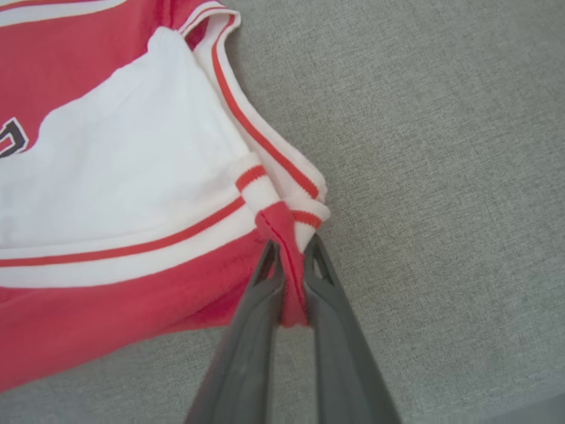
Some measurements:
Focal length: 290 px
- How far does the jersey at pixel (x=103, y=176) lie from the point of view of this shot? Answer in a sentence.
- Along the camera's viewing axis, the jersey at pixel (x=103, y=176) is 15.5cm out.
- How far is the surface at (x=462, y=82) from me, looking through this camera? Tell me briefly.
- The surface at (x=462, y=82) is at a depth of 14.1cm.
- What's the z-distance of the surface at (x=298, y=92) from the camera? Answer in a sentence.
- From where the picture was taken, the surface at (x=298, y=92) is about 15.6cm away.
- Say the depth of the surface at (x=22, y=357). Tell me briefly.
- From the lens, the surface at (x=22, y=357) is about 14.1cm away.
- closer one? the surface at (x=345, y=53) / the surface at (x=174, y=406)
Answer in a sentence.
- The surface at (x=345, y=53) and the surface at (x=174, y=406) differ in depth, and the closer of them is the surface at (x=174, y=406).
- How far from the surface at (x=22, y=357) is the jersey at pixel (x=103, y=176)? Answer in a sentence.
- In the real scene, the jersey at pixel (x=103, y=176) and the surface at (x=22, y=357) are separated by 9.7cm, point to point.
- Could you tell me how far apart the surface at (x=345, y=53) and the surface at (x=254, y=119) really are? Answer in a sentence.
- The straight-line distance between the surface at (x=345, y=53) and the surface at (x=254, y=119) is 6.1cm.
